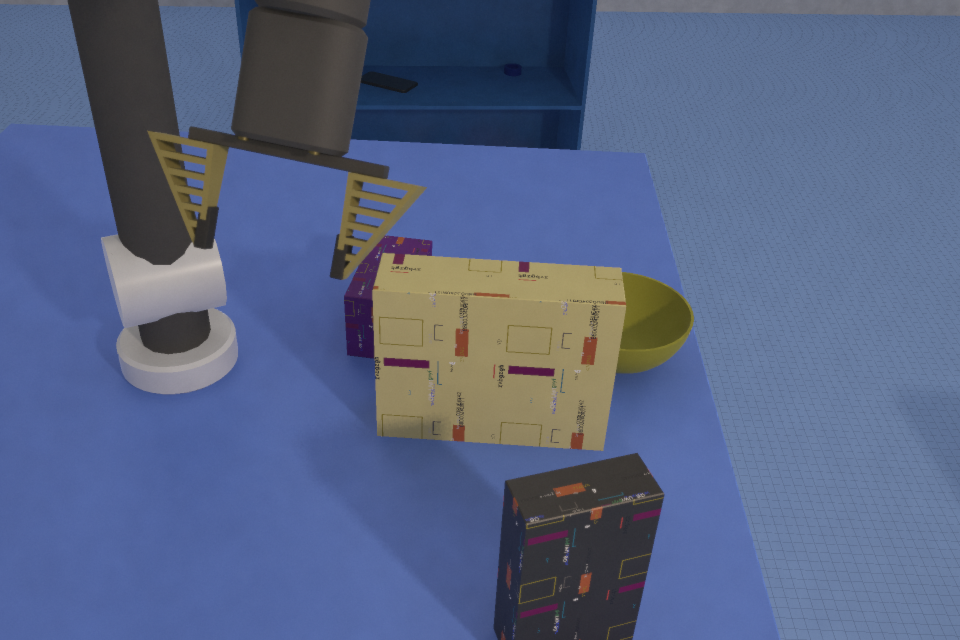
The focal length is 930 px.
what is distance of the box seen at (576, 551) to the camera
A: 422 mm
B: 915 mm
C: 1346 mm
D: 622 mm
D
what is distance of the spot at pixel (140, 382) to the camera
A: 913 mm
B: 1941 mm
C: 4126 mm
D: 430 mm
A
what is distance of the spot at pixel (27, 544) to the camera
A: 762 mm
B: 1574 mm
A
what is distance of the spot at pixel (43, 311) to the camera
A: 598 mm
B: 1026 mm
B
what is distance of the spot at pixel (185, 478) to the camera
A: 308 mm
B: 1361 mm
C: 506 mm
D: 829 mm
D
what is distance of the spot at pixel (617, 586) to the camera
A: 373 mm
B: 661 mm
B
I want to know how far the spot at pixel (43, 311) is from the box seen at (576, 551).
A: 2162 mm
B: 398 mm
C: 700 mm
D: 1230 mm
C
